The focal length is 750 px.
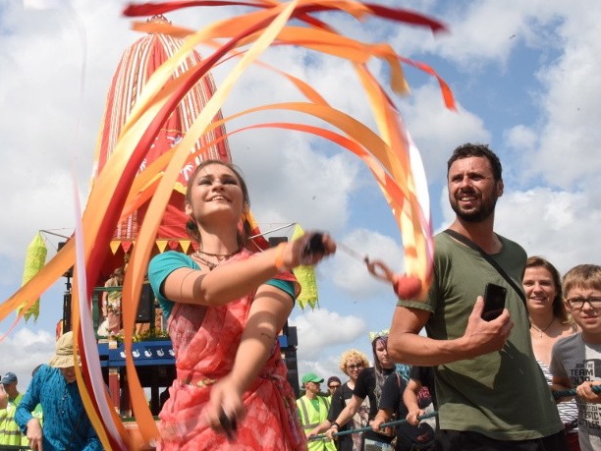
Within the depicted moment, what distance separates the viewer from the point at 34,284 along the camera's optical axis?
8.05 feet

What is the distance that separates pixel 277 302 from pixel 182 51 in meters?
0.91

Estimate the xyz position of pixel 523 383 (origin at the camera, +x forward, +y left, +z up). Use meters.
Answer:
(2.86, -0.83, -0.59)

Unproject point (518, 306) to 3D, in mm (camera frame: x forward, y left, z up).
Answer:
(3011, -852, -315)

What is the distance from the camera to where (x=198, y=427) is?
2.24 metres

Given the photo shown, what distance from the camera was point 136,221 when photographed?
12427 mm

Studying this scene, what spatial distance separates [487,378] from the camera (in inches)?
112

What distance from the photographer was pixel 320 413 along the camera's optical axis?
1024 centimetres

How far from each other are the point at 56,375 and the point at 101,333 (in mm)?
5820

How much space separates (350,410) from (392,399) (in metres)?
1.17

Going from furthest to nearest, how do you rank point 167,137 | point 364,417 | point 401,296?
point 167,137 > point 364,417 > point 401,296

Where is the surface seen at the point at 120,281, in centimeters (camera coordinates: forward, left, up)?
(1209, 292, -91)

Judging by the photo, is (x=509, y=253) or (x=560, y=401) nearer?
(x=509, y=253)

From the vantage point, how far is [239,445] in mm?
2197

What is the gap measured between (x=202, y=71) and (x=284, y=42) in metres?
0.56

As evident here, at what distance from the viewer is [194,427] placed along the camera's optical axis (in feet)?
7.38

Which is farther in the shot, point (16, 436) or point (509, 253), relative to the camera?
point (16, 436)

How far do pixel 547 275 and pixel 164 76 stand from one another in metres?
2.73

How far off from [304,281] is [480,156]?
36.6ft

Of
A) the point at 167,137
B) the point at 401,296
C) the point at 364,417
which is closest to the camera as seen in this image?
the point at 401,296

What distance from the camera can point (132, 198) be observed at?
117 inches

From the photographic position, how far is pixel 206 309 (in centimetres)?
233

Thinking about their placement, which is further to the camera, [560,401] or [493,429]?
[560,401]
